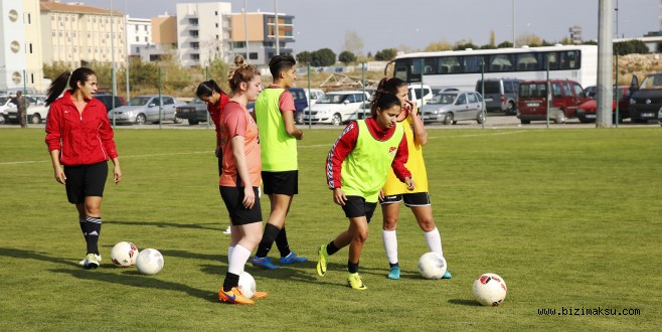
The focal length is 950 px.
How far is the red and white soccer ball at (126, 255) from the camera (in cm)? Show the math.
Edge pixels: (110, 253), (138, 253)
Real size ≈ 26.8 cm
Apparent size = 138 − 110 = 28 px
Distance = focal length × real size / apparent size = 950 × 26.8 / 28 = 909.3 cm
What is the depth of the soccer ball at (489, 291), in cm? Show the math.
Edge pixels: (471, 289), (507, 289)
Real size ≈ 27.3 cm
Apparent size = 507 − 471 = 36 px
Distance = focal length × real size / apparent size = 950 × 27.3 / 36 = 720.4 cm
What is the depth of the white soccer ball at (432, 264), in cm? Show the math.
Edge pixels: (417, 265), (446, 265)
Real size ≈ 25.5 cm
Apparent size = 446 − 417 = 29 px
Distance = focal length × real size / apparent size = 950 × 25.5 / 29 = 835.3 cm
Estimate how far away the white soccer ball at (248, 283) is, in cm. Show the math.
Edge pixels: (247, 272), (247, 298)
Real size ≈ 20.7 cm
Apparent size = 298 − 272 = 26 px
Distance = focal length × real size / apparent size = 950 × 20.7 / 26 = 756.3 cm
